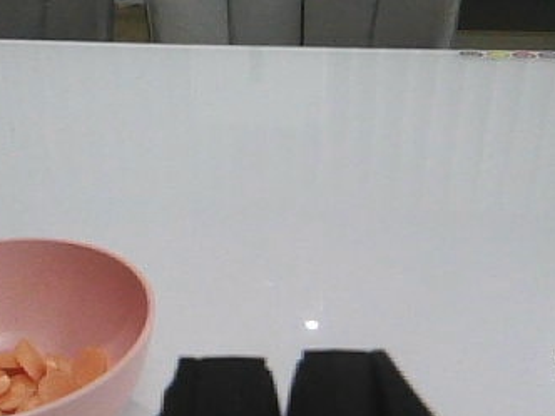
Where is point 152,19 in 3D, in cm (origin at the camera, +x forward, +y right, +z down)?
(122.9, -18.7, -28.4)

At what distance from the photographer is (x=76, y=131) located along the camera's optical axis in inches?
26.75

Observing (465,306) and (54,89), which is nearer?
(465,306)

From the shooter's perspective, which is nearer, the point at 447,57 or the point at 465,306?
the point at 465,306

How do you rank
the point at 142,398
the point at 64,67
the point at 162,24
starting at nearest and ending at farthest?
the point at 142,398
the point at 64,67
the point at 162,24

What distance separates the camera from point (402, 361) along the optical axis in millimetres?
418

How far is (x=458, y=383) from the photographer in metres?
0.405

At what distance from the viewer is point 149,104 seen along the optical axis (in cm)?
73.9

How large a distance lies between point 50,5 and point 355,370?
4.267 feet

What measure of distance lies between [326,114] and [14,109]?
0.902 ft

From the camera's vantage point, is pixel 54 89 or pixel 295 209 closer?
pixel 295 209

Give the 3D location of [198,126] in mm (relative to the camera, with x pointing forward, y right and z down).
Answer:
(697, -68, -70)

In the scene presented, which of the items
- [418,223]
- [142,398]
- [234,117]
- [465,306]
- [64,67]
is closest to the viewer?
[142,398]

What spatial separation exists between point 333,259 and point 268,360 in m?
0.108

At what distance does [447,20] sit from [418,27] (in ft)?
0.157

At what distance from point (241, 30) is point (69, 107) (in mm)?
626

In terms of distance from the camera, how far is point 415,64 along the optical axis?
2.796 ft

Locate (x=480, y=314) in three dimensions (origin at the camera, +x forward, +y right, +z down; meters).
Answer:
(0.458, 0.112, 0.059)

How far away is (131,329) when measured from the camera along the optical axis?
0.378 meters

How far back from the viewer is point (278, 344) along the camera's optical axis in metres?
0.428

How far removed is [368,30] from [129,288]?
0.985m

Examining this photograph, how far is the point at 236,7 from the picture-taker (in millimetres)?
1296

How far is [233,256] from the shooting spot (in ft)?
1.658
